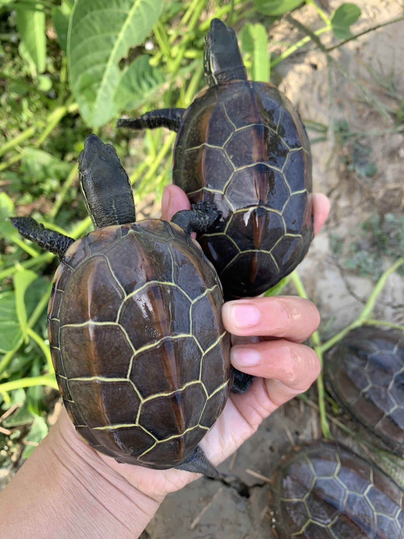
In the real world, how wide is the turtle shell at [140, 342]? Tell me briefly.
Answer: Around 7.1cm, I'd say.
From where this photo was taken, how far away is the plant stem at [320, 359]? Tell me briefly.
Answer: Somewhere near 31.6cm.
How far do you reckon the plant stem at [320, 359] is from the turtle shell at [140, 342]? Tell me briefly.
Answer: 20.5cm or so.
